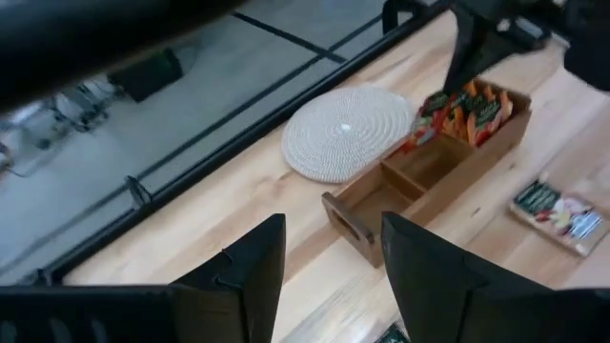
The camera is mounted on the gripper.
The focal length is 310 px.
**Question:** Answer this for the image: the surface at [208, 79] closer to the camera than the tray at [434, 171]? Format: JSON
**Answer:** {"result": false}

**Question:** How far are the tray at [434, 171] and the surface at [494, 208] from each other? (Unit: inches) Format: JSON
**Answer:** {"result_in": 2.9}

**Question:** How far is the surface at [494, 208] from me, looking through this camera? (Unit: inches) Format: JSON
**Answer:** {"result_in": 13.0}

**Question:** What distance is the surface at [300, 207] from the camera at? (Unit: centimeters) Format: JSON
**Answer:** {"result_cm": 39.8}

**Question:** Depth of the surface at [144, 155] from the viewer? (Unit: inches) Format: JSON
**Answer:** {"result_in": 85.5}

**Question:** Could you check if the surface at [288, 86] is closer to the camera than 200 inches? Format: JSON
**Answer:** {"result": true}

